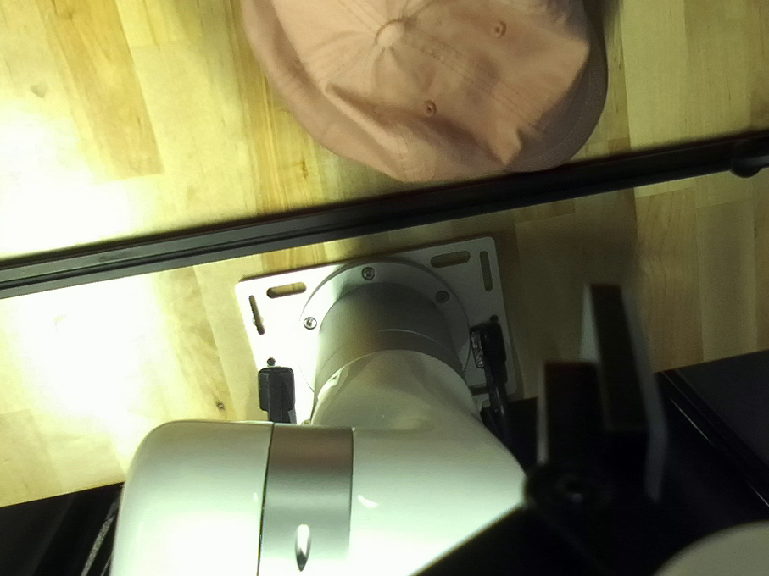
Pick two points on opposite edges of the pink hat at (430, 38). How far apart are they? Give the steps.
Actual span ≈ 19.1 cm
Opposite edges: (247, 38), (597, 38)
Span in the image = 597 − 247 = 350 px
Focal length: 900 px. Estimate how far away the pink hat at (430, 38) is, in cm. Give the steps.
Depth = focal length × actual span / span in the image = 900 × 19.1 / 350 = 49.1 cm
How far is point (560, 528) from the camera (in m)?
0.097
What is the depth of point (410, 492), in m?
0.375
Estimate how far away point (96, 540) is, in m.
1.294
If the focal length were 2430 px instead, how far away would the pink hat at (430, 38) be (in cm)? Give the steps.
Depth = focal length × actual span / span in the image = 2430 × 19.1 / 350 = 132.6 cm
